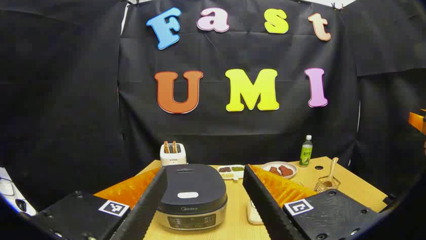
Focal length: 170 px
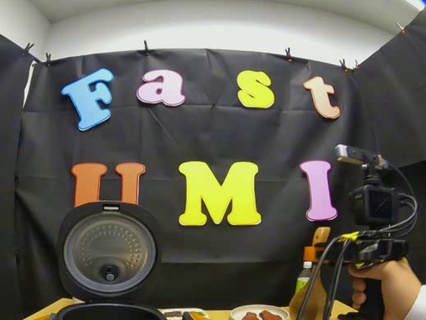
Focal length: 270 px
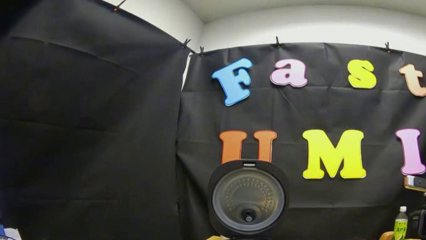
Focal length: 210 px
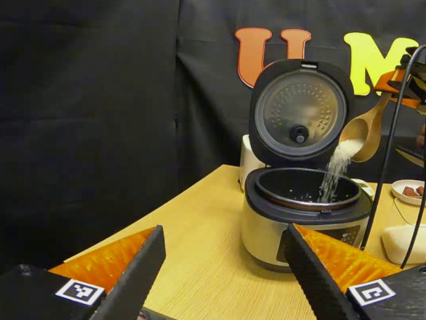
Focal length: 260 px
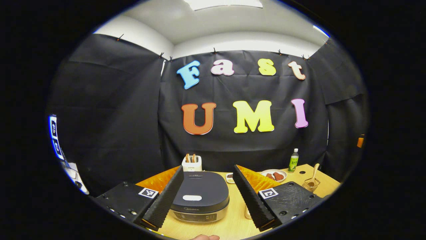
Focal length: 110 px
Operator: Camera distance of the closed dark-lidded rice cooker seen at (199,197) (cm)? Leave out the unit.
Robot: 21.2
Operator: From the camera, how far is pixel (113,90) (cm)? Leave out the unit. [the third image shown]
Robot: 95.8
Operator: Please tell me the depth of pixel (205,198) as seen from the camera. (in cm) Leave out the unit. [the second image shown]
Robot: 109.2
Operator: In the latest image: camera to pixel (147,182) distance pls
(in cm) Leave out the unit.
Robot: 8.1
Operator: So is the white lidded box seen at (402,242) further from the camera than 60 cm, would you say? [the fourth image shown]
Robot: no
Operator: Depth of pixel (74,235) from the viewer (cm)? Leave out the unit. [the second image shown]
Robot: 44.7
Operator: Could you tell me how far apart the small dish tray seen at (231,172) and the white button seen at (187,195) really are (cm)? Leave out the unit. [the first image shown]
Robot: 53.8
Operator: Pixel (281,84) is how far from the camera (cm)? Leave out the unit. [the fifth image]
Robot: 83.3
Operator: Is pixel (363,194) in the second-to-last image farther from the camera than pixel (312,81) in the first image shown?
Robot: no
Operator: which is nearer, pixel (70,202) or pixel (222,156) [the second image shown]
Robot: pixel (70,202)
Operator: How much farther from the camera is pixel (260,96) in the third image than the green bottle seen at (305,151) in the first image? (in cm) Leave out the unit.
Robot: 39.4
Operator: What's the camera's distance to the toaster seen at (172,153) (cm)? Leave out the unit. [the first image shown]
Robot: 74.8
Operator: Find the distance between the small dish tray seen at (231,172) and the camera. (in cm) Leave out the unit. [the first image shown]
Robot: 85.3
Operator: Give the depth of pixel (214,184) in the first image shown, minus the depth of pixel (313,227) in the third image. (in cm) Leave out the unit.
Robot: -36.2
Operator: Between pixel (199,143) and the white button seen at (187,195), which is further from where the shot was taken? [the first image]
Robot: pixel (199,143)
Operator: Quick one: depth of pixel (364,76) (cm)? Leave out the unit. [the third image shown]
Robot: 97.1
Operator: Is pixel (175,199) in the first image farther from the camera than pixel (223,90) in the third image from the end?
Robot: no
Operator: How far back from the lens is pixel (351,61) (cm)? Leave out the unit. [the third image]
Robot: 103.9
